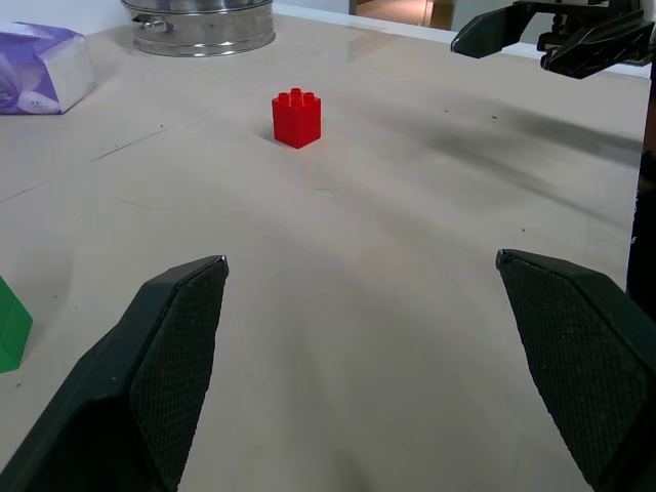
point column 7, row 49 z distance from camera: 0.353 meters
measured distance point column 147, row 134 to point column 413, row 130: 0.244 meters
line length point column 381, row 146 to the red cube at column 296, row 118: 0.078 meters
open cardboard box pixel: not found
